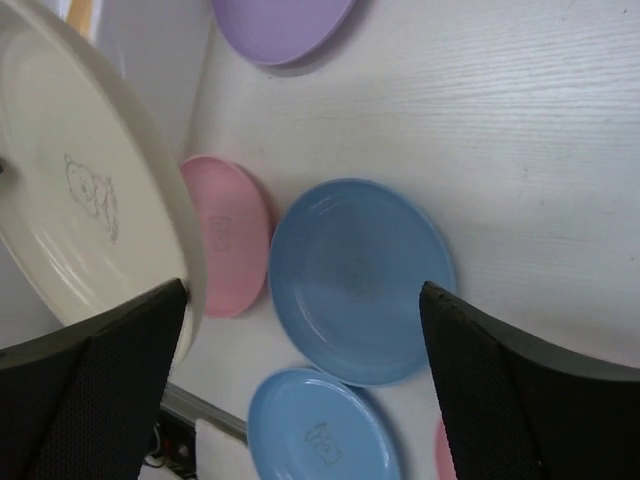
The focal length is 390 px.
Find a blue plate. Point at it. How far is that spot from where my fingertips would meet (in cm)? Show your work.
Where the fingertips would meet: at (303, 289), depth ≈ 14.9 cm
Blue plate: at (356, 250), depth ≈ 38.6 cm
Ahead = object depth - fingertip depth = 38.6 - 14.9 = 23.7 cm
Right of the fingertips ≈ 4.2 cm
Down from the fingertips ≈ -1.2 cm
Total distance = sqrt(ahead^2 + right^2 + down^2) = sqrt(23.7^2 + 4.2^2 + (-1.2)^2) = 24.1 cm
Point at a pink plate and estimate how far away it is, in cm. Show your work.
Pixel: (232, 210)
Opposite edges: (219, 160), (244, 310)
Apparent size = sqrt((244 - 219)^2 + (310 - 160)^2) = 152 px
Real size ≈ 18.1 cm
Depth = focal length * real size / apparent size = 390 * 18.1 / 152 = 46.4 cm
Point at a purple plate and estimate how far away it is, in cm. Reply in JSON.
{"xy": [272, 32], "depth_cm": 40.5}
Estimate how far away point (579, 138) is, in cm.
27.7
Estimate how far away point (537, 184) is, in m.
0.295
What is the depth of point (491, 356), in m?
0.088
